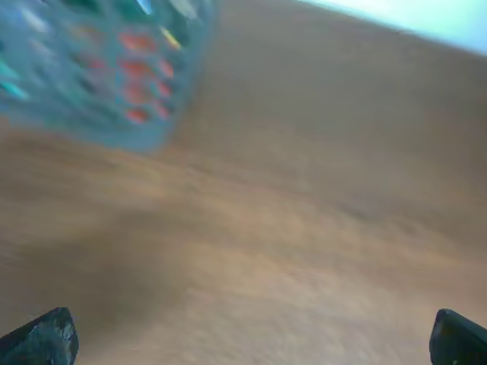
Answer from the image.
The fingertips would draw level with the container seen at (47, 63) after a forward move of 19.1 cm.
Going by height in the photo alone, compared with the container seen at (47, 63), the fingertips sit lower.
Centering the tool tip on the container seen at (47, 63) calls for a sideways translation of 14.5 cm to the left.
